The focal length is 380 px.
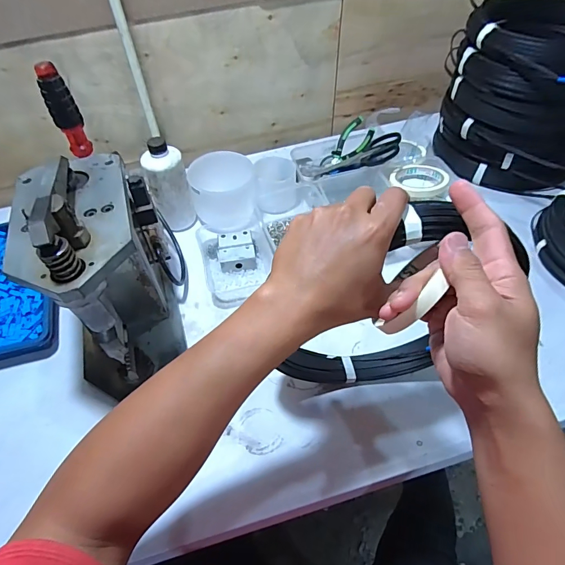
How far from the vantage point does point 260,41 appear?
0.89 meters

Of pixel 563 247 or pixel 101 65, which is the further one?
pixel 101 65

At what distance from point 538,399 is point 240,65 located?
898mm

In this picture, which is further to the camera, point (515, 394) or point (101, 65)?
point (101, 65)

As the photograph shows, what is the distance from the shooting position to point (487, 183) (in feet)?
2.61

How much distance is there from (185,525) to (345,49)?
101.9 centimetres

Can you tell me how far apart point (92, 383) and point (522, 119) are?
804 millimetres

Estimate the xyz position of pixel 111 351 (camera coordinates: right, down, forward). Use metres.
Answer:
(-0.208, 0.085, 0.442)

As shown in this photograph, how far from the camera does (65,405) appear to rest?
506 millimetres

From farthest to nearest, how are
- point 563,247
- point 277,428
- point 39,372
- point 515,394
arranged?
point 563,247
point 39,372
point 277,428
point 515,394

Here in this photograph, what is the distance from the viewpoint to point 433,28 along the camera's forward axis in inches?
39.26

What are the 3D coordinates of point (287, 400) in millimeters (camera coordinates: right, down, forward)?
(5, 164, 502)

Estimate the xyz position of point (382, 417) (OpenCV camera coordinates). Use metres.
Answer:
(0.128, 0.177, 0.477)

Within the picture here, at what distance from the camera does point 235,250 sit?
0.68 metres

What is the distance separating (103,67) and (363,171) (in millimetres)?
574

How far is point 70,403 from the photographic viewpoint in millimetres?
509

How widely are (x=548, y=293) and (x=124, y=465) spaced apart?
637mm

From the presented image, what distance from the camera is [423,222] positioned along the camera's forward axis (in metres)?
0.32

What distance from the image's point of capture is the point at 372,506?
3.374 ft

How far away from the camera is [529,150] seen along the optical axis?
2.287 feet

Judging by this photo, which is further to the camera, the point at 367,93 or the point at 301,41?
the point at 367,93

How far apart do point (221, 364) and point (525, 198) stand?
748 mm

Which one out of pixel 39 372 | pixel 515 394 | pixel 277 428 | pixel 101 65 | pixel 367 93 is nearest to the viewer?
pixel 515 394
